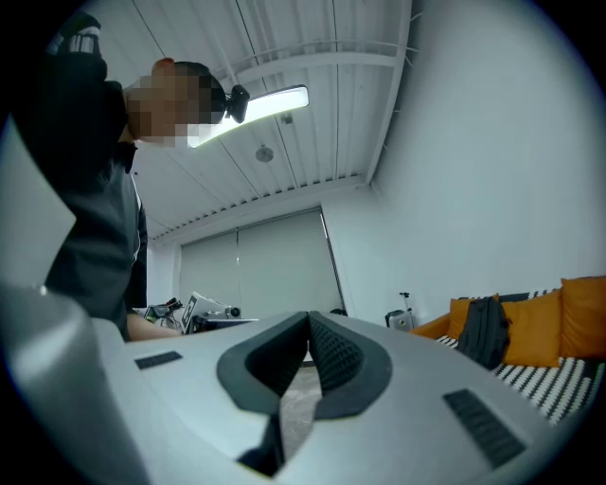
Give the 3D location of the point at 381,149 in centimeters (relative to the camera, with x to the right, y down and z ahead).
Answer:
(101.6, -128.1, 165.3)

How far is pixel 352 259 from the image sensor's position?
80.21 inches

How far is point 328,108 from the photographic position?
126.3 centimetres

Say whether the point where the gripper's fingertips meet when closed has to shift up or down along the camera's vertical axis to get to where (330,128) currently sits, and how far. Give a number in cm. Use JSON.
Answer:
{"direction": "up", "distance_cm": 147.3}

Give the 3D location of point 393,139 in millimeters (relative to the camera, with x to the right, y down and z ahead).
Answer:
(1132, -1347, 1488)

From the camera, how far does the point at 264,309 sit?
2.157 m

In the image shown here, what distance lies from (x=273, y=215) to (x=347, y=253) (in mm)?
1501

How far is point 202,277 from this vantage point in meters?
2.481

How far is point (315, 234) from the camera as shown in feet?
7.965

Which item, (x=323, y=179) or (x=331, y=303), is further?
(x=323, y=179)

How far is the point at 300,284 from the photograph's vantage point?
7.242 ft

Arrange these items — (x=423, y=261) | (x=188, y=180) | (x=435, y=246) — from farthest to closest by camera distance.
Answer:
(x=188, y=180)
(x=423, y=261)
(x=435, y=246)

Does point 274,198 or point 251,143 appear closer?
point 251,143

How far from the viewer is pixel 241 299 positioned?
2245mm

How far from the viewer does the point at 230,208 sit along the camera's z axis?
8.310 feet

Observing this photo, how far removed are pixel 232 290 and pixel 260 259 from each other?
773mm

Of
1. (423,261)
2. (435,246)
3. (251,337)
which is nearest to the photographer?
(251,337)

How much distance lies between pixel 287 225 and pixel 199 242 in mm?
2069

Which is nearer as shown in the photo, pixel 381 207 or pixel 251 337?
pixel 251 337

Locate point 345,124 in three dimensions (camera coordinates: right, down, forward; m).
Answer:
(0.472, -1.470, 1.473)

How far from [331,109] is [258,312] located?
2999 mm

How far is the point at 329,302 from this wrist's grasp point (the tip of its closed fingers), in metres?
2.177

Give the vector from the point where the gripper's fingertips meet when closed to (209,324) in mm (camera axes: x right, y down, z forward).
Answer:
(-133, 65, 60)

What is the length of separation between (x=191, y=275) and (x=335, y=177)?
3475 millimetres

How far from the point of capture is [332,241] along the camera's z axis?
216.5 cm

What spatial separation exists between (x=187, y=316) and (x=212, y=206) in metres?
2.820

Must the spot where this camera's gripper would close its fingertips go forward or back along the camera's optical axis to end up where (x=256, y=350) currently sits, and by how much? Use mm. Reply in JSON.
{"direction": "back", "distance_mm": 48}
